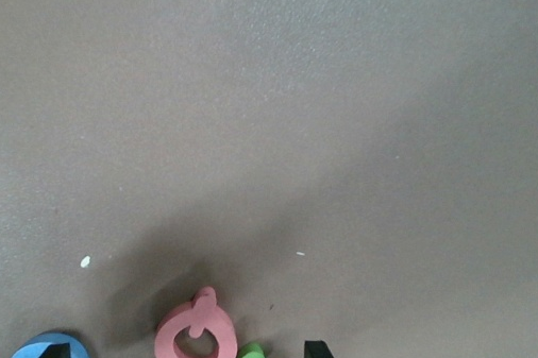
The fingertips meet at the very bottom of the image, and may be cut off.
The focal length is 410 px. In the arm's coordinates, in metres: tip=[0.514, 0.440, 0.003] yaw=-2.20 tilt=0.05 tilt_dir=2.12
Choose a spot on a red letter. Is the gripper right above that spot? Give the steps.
Red letter: at (194, 341)
Where the gripper would land: (189, 341)
Offset right in the image ≈ 0.002 m
Offset up in the image ≈ 0.000 m
Image right, in the arm's axes = (cos(yaw), sin(yaw)) = (cos(-2.20), sin(-2.20)) = (-0.589, -0.808)
Image up, in the arm's axes = (-sin(yaw), cos(yaw)) = (0.808, -0.589)
Move = offset right * image right + offset up * image up = 0.002 * (-0.589, -0.808) + 0.000 * (0.808, -0.589) = (-0.001, -0.002) m
Goal = tip + move = (0.514, 0.440) + (-0.001, -0.002) = (0.513, 0.438) m
Distance to move = sqrt((-0.001)^2 + (-0.002)^2) = 0.002 m
Lined up (within 0.02 m)? 0.002 < 0.02, so yes
